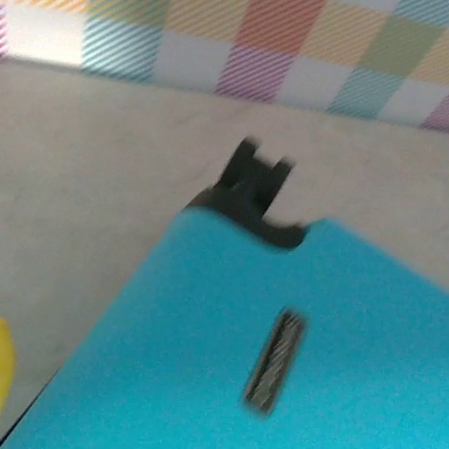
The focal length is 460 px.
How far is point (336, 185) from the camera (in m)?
0.599
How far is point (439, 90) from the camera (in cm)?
68.3
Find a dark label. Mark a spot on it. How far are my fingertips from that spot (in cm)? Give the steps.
Where the fingertips would meet: pixel (238, 343), depth: about 9.3 cm
Dark label: pixel (273, 366), depth: about 22.0 cm
Ahead = object depth - fingertip depth = 22.0 - 9.3 = 12.7 cm
Right of the fingertips: about 1.8 cm
Down from the fingertips: about 6.0 cm
Total distance = sqrt(ahead^2 + right^2 + down^2) = sqrt(12.7^2 + 1.8^2 + 6.0^2) = 14.2 cm
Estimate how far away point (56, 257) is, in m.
0.428
